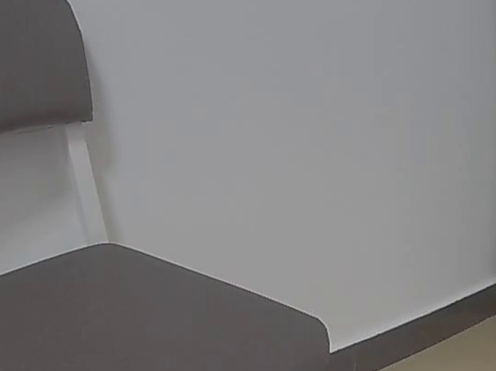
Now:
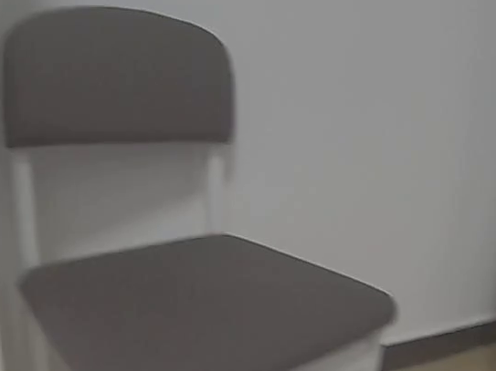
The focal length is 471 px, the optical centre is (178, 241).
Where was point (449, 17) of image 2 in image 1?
out of view
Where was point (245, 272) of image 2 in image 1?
[99, 306]
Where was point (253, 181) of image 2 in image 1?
[140, 163]
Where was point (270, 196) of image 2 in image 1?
[174, 180]
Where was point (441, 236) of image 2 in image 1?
[417, 194]
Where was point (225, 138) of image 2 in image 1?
[84, 113]
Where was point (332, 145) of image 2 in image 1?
[248, 99]
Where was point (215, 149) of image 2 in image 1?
[72, 130]
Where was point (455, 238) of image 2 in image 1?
[435, 194]
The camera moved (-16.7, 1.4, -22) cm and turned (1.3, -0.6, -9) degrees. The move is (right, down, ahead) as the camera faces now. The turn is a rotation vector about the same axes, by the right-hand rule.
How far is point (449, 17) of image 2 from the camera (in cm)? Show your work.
Match in image 1: out of view, so can't triangulate
Depth: about 90.7 cm
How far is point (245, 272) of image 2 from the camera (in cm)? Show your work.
Match in image 1: (99, 306)
Lens distortion: small
With the camera's turn undone = (99, 306) rotated by (-1.3, 0.6, 9) degrees = (94, 304)
Parallax in x = 94 - 245 = -151 px
Pixels from centre = 94 - 178 = -84 px
Depth = (focal length * move right - pixels from centre * move ahead) / parallax = (471 * (-16.7) - (-84) * (-22)) / (-151) = (-7865.7 - 1848) / (-151) = -9713.7 / (-151) = 64.3 cm
